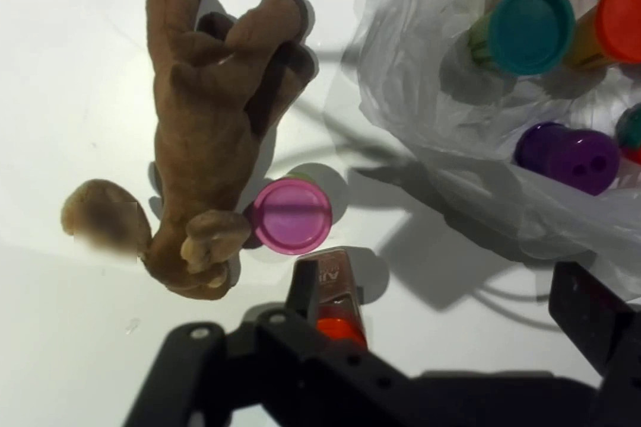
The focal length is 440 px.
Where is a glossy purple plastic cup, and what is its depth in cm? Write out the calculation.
Location: (569, 156)
Edge pixels: (523, 134), (617, 171)
Size in the image = sqrt((617 - 523)^2 + (171 - 134)^2) = 101 px
True size: about 6.8 cm
Depth = focal length * true size / size in the image = 440 * 6.8 / 101 = 29.6 cm
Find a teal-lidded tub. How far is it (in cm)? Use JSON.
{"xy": [530, 34], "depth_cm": 25.7}
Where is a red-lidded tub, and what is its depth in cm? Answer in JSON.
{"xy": [640, 28], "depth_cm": 26.0}
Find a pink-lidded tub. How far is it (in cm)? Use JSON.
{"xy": [292, 214], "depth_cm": 27.8}
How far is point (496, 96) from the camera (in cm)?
31.0
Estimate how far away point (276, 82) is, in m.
0.28
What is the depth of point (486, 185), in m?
0.28
